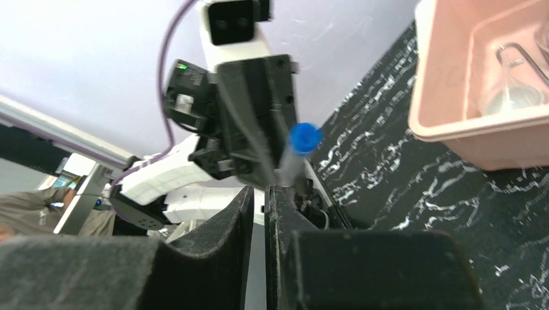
What's the range from the camera to the spot at pixel (342,178)?
a) 60.0 centimeters b) 13.4 centimeters c) 28.4 centimeters d) 6.3 centimeters
a
So which is further, the spot at pixel (213,230) or the spot at pixel (237,82)?
a) the spot at pixel (237,82) b) the spot at pixel (213,230)
a
how far the spot at pixel (467,152) from the spot at pixel (213,230)
a) 55.8 centimeters b) 87.5 centimeters c) 35.6 centimeters d) 22.7 centimeters
c
what is distance between the spot at pixel (471,108) and the spot at pixel (237,82)
a) 36.3 centimeters b) 6.4 centimeters c) 20.3 centimeters d) 11.4 centimeters
a
What's the camera's distance to the spot at pixel (150,191)?
a) 46.8 centimeters b) 26.1 centimeters
a
Please tell me the depth of the spot at pixel (242,59) as seen from the camera.
a) 43.2 centimeters b) 12.9 centimeters c) 23.6 centimeters d) 7.0 centimeters
c
Does the spot at pixel (467,152) appear deeper in the image than the spot at pixel (471,108)?
a) No b) Yes
a
